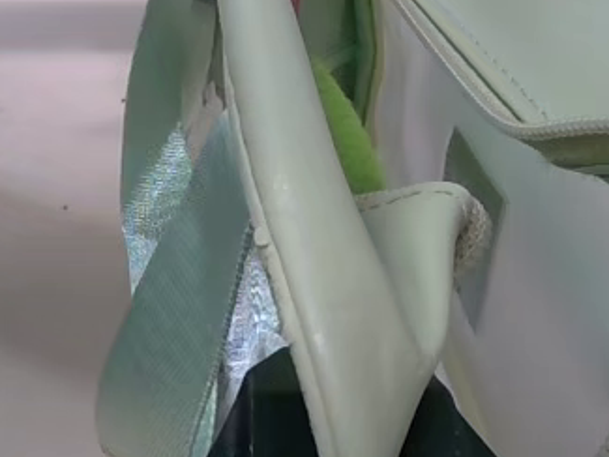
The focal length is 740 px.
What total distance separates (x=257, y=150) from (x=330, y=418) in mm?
31

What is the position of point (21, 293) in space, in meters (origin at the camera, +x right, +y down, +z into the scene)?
(-0.108, 0.025, 0.276)

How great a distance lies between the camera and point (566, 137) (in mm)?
95

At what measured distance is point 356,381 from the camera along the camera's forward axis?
6.6cm

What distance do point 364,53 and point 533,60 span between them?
76 mm

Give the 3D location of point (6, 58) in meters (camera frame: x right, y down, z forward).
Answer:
(-0.166, -0.094, 0.412)

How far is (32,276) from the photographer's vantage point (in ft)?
0.93

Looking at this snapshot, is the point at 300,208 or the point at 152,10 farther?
the point at 152,10

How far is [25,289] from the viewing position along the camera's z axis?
0.912ft

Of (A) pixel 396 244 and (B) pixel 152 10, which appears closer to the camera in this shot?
(A) pixel 396 244

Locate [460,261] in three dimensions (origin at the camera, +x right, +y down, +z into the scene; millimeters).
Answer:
(19, 4, 93)

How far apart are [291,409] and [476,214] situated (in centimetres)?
3.9

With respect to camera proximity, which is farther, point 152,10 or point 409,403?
point 152,10

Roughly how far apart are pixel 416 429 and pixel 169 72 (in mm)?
151

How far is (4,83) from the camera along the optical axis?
39.1 centimetres

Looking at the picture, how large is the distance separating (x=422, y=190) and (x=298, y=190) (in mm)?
21

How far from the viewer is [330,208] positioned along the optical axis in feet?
0.25

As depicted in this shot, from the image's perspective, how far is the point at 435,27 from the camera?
130 mm

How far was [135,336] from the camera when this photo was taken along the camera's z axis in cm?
15.7

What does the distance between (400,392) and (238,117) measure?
38 millimetres

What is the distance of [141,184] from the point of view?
0.651ft
